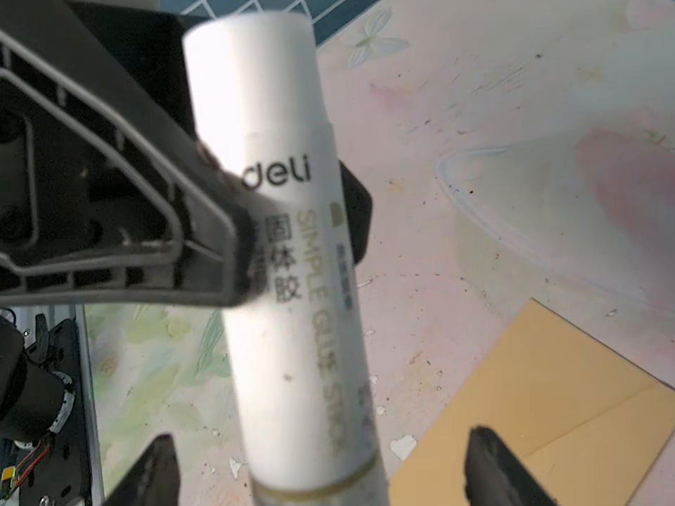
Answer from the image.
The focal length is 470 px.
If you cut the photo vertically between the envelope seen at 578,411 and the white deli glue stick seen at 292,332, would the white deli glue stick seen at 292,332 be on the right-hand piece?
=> no
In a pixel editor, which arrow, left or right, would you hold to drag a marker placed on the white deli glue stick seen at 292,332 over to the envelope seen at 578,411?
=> right
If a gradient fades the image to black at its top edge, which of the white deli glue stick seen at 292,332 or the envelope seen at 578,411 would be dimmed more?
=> the white deli glue stick
